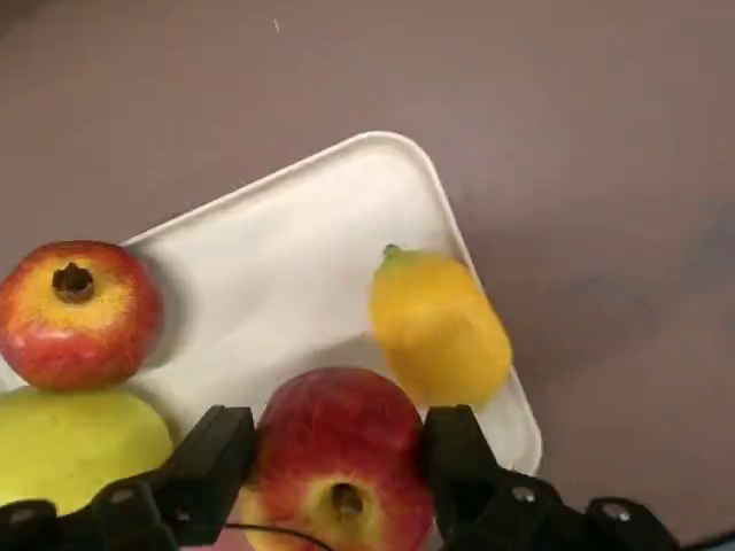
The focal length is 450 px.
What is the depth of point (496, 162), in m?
0.246
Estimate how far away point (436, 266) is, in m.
0.208
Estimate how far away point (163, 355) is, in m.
0.272
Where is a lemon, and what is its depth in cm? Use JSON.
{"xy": [439, 325], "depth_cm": 19.6}
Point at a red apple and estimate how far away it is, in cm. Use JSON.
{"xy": [334, 454], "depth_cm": 12.3}
